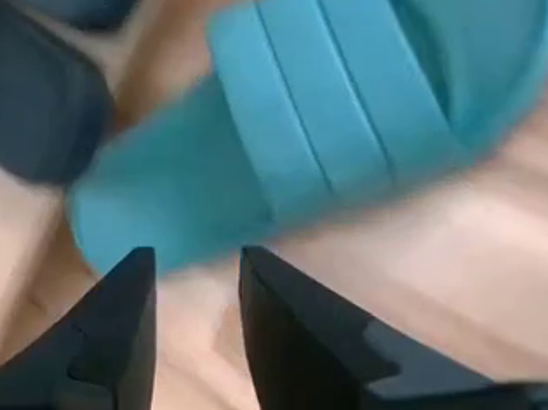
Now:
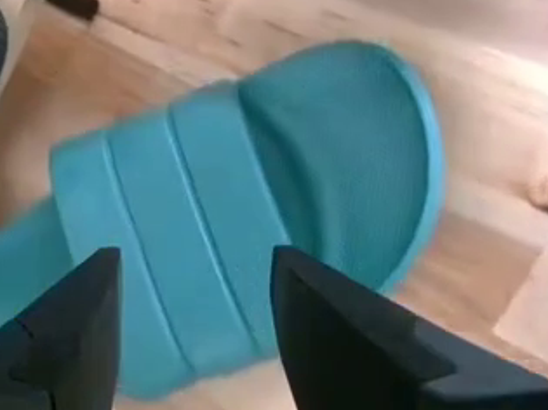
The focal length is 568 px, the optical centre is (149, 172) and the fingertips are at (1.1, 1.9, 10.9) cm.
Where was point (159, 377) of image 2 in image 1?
[302, 195]
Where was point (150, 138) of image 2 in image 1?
[294, 1]
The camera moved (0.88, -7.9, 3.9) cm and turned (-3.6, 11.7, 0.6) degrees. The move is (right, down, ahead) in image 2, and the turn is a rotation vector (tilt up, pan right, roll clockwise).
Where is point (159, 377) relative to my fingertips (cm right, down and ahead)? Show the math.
In image 1: (302, 195)
Lens distortion: small
Corrected for the turn = (302, 195) rotated by (3.6, -11.7, -0.6) degrees = (182, 158)
Shift in y = 158 - 377 = -219 px
Pixels from centre = 158 - 172 = -14 px
Depth = (focal length · move down - pixels from centre · move ahead) / shift = (568 · (-7.9) - (-14) · 3.9) / (-219) = (-4487.2 - (-54.6)) / (-219) = -4432.6 / (-219) = 20.2 cm
Right of the camera = (x - centre x) · depth / focal length = (159 - 149) · 20.2 / 568 = 0.4 cm
Down from the camera = (y - centre y) · depth / focal length = (377 - 172) · 20.2 / 568 = 7.3 cm
Offset = (right, down, depth) - fingertips = (0.4, 7.3, 20.2) - (1.1, 1.9, 10.9) = (-0.7, 5.4, 9.3) cm
Between the fingers? no
